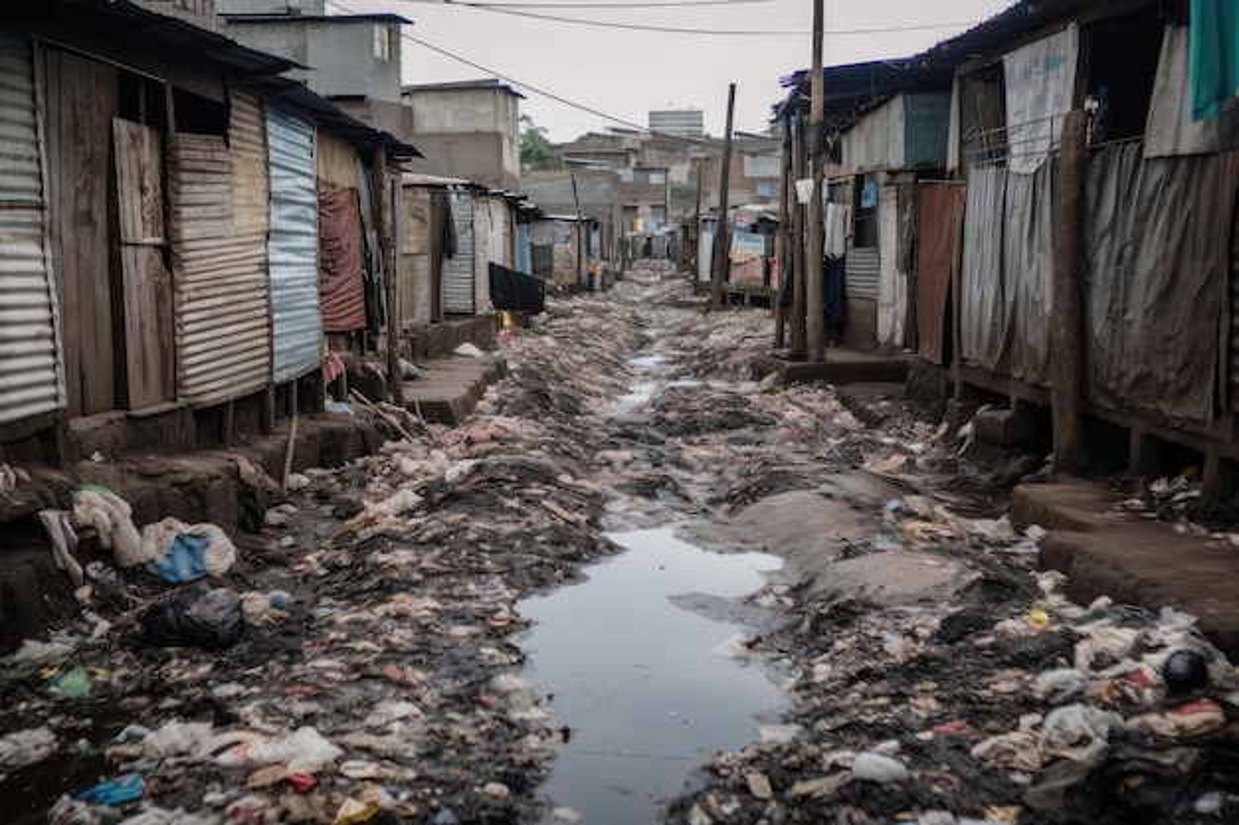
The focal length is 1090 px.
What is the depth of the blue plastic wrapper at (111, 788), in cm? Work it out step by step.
Opposite edges: (77, 798), (145, 782)
Actual size ≈ 24.6 cm
Apparent size = √((145 − 77)² + (798 − 782)²) = 70 px
Distance = focal length × actual size ÷ apparent size = 1090 × 24.6 ÷ 70 = 383.1 cm
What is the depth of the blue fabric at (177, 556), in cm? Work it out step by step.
Opposite edges: (145, 565), (205, 565)
Actual size ≈ 34.8 cm
Apparent size = 205 − 145 = 60 px
Distance = focal length × actual size ÷ apparent size = 1090 × 34.8 ÷ 60 = 632.2 cm
